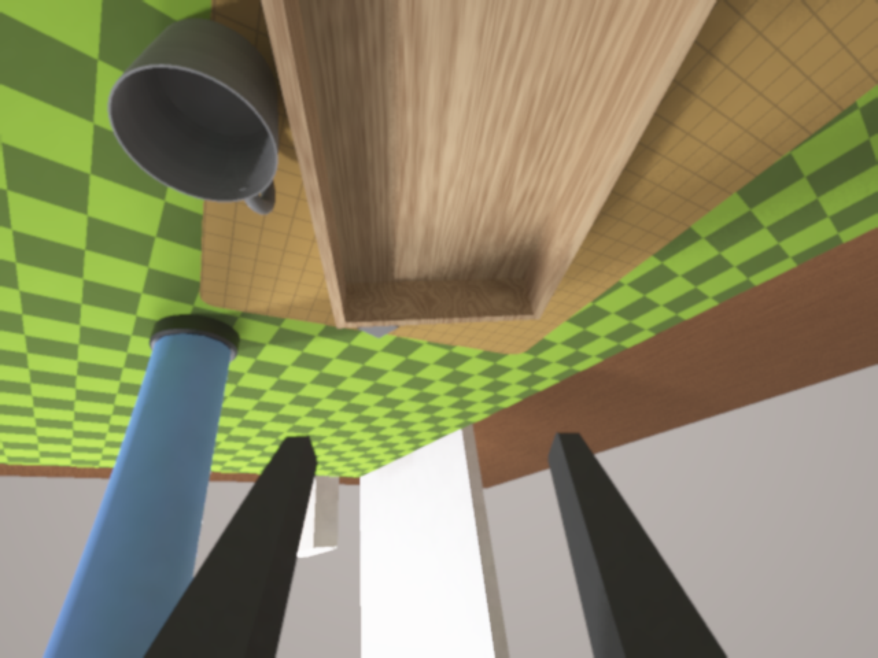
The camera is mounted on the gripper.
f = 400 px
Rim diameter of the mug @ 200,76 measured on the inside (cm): 7.6
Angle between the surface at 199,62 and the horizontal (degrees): 86
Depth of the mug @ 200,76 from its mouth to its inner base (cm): 5.9
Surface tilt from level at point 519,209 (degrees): 0
